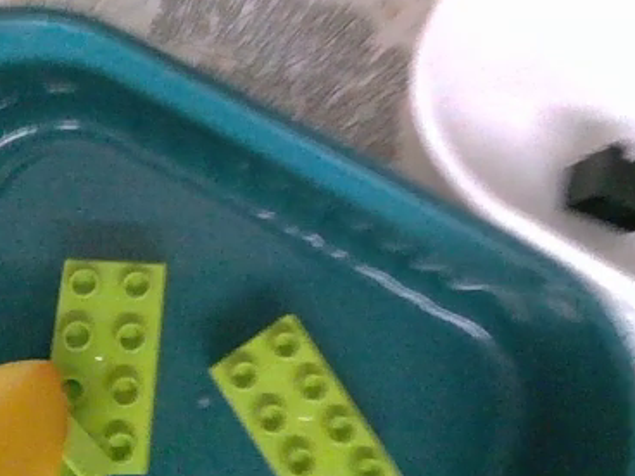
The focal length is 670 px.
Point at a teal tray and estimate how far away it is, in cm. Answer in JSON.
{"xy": [19, 142], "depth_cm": 23.5}
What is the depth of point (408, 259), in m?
0.245
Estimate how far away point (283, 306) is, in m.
0.243
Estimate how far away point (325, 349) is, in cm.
24.1
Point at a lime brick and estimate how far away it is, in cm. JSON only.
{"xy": [85, 469], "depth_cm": 19.4}
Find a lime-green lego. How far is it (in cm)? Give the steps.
Pixel: (280, 385)
Edge pixels: (264, 456), (349, 400)
Size in pixels = √((349 - 264)² + (456 - 400)²) = 102 px
Real size ≈ 3.2 cm
Distance = focal length · real size / size in pixels = 670 · 3.2 / 102 = 21.0 cm
